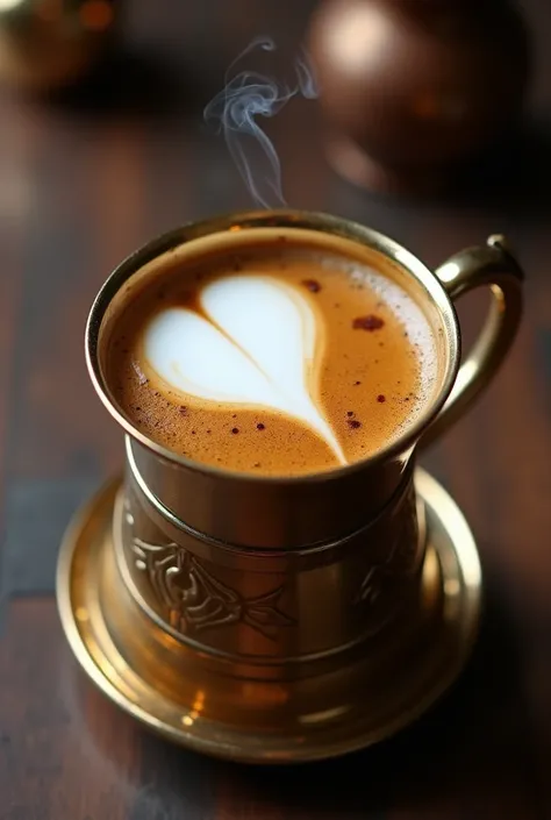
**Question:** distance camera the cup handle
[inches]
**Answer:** 16.5

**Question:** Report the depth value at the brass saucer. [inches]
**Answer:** 15.8

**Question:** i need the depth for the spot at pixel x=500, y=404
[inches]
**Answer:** 19.3

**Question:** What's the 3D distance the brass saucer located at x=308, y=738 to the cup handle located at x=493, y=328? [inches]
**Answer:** 4.4

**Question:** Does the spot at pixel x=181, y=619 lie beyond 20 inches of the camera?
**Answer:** nope

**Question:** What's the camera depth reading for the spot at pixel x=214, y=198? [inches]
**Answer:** 21.8

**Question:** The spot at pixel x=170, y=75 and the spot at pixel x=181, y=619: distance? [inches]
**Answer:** 10.3

